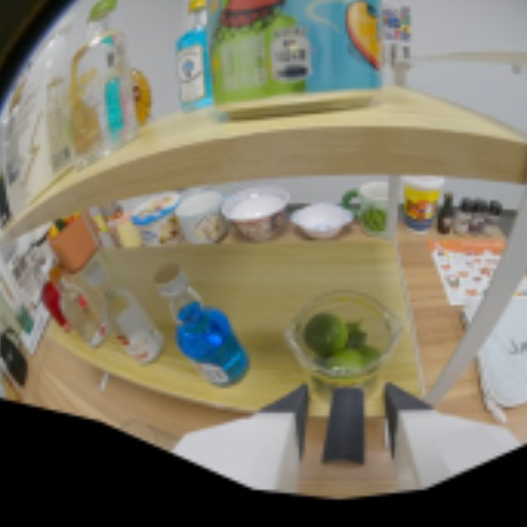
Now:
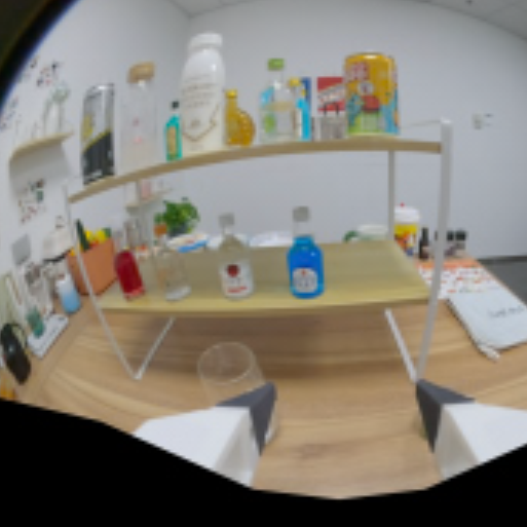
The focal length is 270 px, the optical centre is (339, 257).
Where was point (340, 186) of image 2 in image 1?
hidden
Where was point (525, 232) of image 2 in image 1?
out of view
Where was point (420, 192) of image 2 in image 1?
hidden
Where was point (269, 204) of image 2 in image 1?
hidden
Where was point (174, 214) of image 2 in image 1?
hidden
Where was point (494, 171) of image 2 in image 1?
out of view
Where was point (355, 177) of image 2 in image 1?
hidden
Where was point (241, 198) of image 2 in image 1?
hidden
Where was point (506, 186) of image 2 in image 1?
out of view
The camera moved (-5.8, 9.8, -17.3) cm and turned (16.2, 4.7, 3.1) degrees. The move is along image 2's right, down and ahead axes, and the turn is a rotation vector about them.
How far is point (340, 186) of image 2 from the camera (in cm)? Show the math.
In image 1: hidden, so can't triangulate
Depth ≈ 203.6 cm
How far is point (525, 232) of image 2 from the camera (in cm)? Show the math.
In image 1: out of view, so can't triangulate
Depth ≈ 234.1 cm
